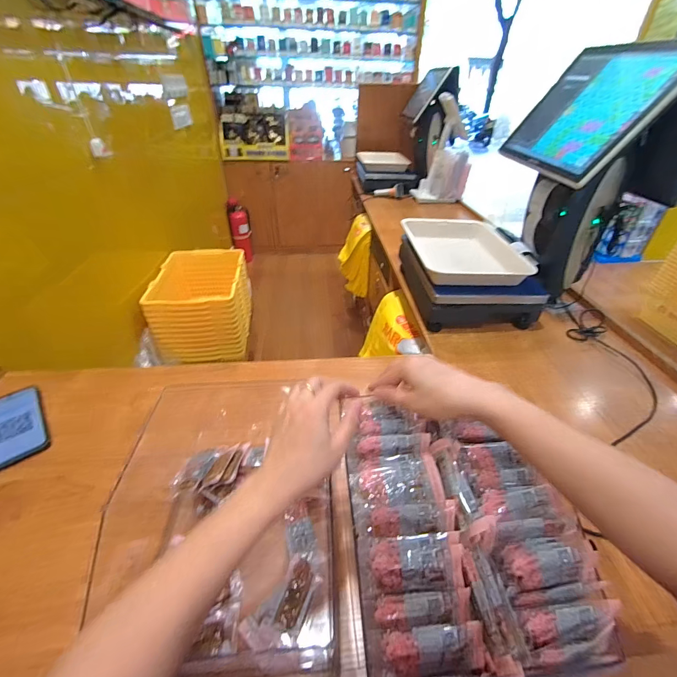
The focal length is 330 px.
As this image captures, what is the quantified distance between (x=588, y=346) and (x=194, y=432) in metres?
0.852

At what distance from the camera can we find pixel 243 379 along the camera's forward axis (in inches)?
26.09

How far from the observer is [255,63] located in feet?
6.812

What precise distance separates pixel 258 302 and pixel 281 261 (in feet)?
1.524

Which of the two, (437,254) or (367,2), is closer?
(437,254)

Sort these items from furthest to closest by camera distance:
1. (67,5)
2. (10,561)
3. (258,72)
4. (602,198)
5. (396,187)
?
1. (258,72)
2. (396,187)
3. (67,5)
4. (602,198)
5. (10,561)

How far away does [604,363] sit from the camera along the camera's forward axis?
720 mm

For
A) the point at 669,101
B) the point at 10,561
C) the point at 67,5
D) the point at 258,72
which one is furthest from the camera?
the point at 258,72

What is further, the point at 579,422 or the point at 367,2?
the point at 367,2

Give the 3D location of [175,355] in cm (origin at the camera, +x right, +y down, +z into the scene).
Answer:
(-61.9, 5.9, 128.9)

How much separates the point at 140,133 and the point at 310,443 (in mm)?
2525

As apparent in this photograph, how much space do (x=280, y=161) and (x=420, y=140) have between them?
1141 millimetres

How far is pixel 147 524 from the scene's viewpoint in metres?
0.458

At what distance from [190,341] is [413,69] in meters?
2.317

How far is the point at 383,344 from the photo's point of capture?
1.055 metres

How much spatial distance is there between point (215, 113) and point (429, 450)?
2.590 metres

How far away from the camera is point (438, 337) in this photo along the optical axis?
2.542 ft

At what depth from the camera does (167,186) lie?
2.201m

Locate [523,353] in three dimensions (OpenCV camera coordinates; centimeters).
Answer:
(42.0, 3.2, 75.1)

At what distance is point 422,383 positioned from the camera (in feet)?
1.084

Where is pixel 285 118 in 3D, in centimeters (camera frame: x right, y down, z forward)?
(-37.3, -154.9, 229.1)

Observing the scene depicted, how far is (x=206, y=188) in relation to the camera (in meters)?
2.331

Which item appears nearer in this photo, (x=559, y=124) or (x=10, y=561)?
(x=10, y=561)
